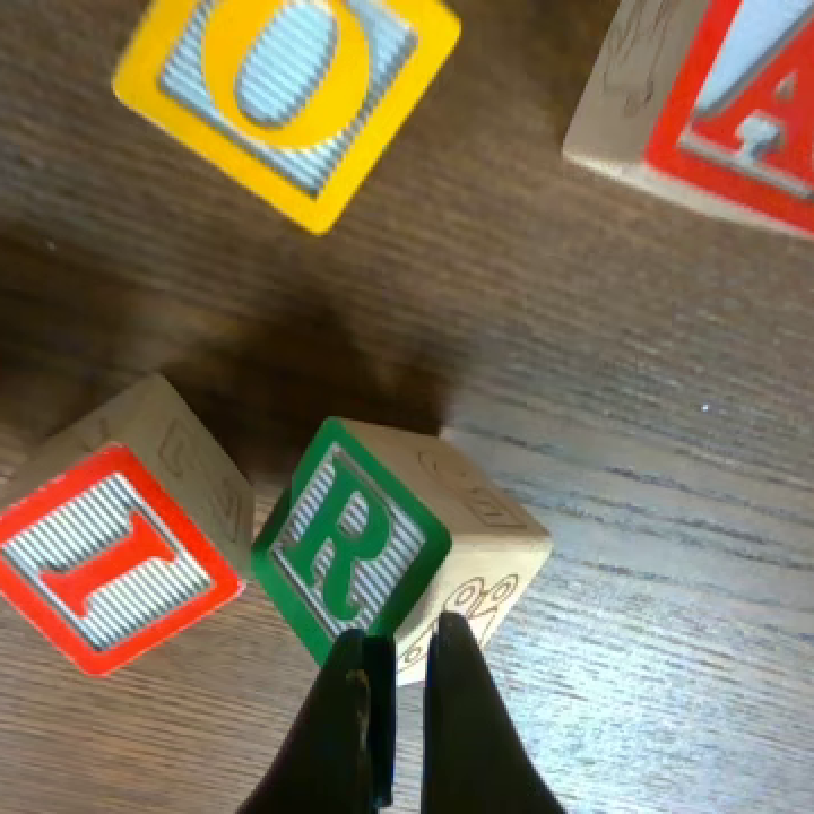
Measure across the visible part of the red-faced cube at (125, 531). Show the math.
Physical size ≈ 3.8 cm
Endpoints: (23, 612), (223, 455)
Size in pixels = √((223 − 23)² + (612 − 455)²) = 254 px
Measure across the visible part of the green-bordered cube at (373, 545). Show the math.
Physical size ≈ 3.9 cm
Endpoints: (290, 486), (494, 632)
Size in pixels = √((494 − 290)² + (632 − 486)²) = 251 px
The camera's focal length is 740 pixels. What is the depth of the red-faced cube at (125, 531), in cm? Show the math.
Distance = focal length × physical size / size in pixels = 740 × 3.8 / 254 = 11.1 cm
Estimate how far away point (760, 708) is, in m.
0.170
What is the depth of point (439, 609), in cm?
10.3
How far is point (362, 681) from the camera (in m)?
0.080
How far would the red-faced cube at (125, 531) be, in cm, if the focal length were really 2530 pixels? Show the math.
Distance = focal length × physical size / size in pixels = 2530 × 3.8 / 254 = 37.9 cm
